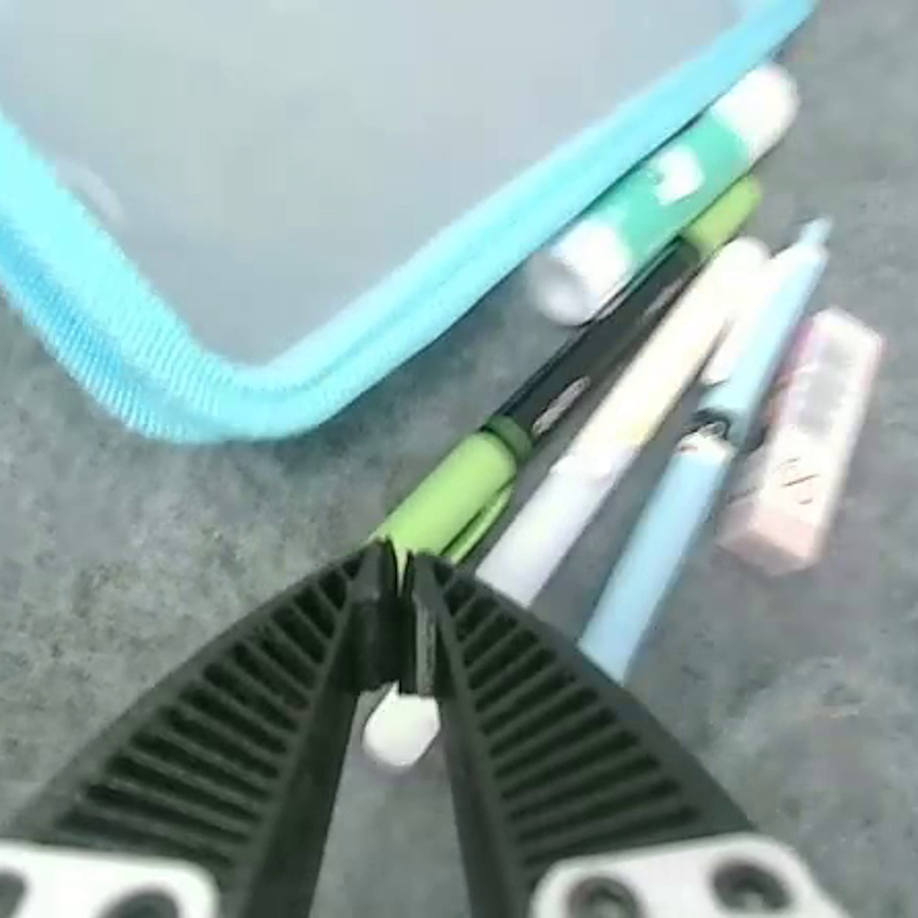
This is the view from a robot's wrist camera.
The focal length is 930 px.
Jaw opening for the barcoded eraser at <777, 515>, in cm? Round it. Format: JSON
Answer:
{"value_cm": 2}
